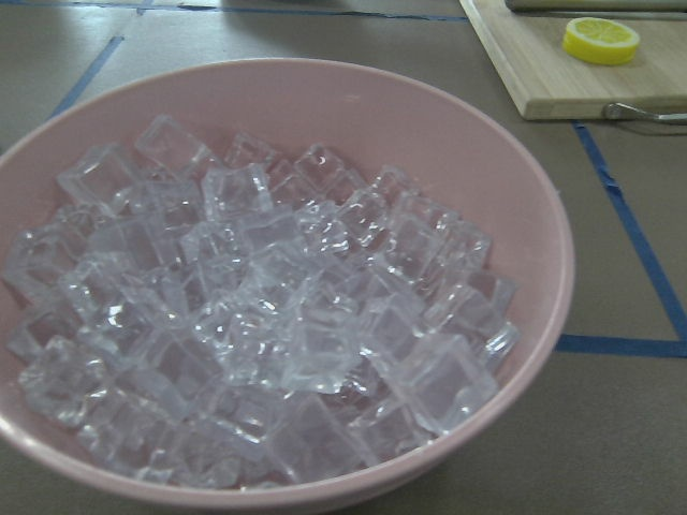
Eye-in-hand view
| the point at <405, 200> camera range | 23.0 centimetres. |
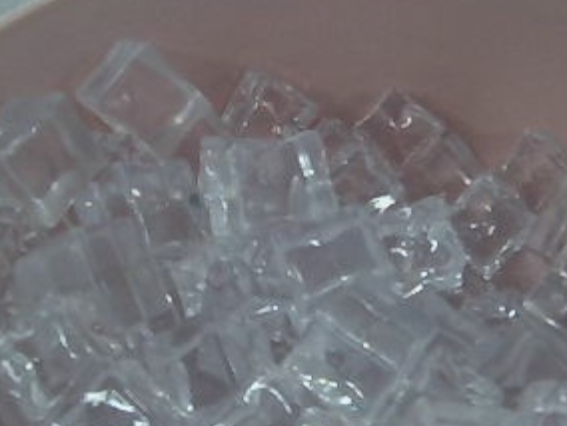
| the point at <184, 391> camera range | 18.8 centimetres. |
